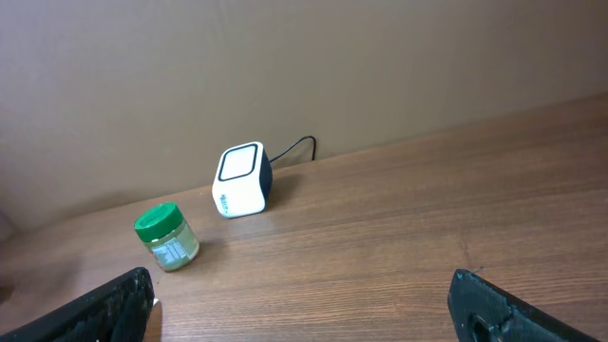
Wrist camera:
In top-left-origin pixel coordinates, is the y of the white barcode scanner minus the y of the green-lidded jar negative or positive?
negative

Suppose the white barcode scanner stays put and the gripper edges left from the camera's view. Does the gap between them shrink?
yes

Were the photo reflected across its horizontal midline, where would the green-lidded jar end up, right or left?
left

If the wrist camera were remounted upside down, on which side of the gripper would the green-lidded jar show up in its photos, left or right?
right

